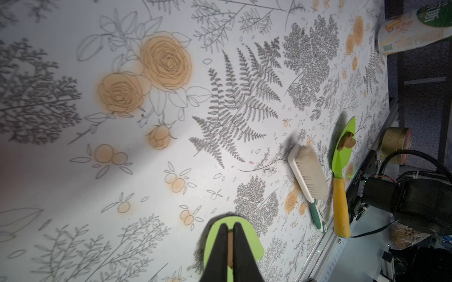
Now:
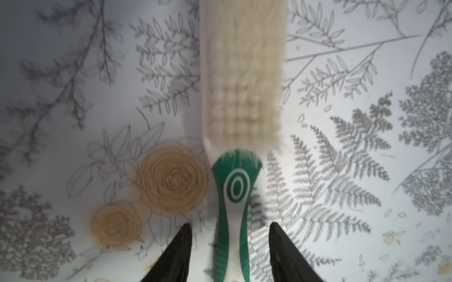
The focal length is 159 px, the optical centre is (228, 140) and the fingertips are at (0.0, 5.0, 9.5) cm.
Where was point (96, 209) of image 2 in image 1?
[104, 75]
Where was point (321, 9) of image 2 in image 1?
out of view
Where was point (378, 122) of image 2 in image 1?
[275, 51]
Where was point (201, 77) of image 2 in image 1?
out of view
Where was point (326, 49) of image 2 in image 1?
[250, 3]
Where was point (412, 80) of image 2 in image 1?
[286, 33]
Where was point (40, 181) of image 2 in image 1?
[48, 39]
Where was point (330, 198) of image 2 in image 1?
[258, 93]
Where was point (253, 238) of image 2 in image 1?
[219, 115]
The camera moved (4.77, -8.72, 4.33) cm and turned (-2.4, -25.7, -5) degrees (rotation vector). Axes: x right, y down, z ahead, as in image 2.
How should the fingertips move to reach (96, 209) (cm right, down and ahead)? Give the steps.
In image 1: (104, 75)
Lens distortion: small
Without the rotation = (104, 75) rotated by (2.4, 25.7, 5) degrees = (197, 74)
Parallax in y = 74 - 209 = -135 px
Pixels from centre = 74 - 140 = -66 px
Depth = (focal length * move down - pixels from centre * move ahead) / parallax = (159 * (-8.72) - (-66) * 4.33) / (-135) = (-1386.48 - (-285.78)) / (-135) = -1100.7 / (-135) = 8.2 cm
Right of the camera: about -6.8 cm
Down from the camera: about 3.3 cm
From the fingertips = (right, down, depth) - fingertips = (-6.8, 3.3, 8.2) - (0.0, 5.0, 9.5) = (-6.8, -1.7, -1.3) cm
Between the fingers? no
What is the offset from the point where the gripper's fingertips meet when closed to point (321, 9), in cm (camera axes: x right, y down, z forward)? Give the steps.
In image 1: out of view, so can't triangulate
Depth: about 8.2 cm
Right of the camera: about 4.8 cm
Down from the camera: about -6.3 cm
From the fingertips = (right, down, depth) - fingertips = (4.8, -6.3, 8.2) - (0.0, 5.0, 9.5) = (4.8, -11.3, -1.3) cm
Between the fingers? no
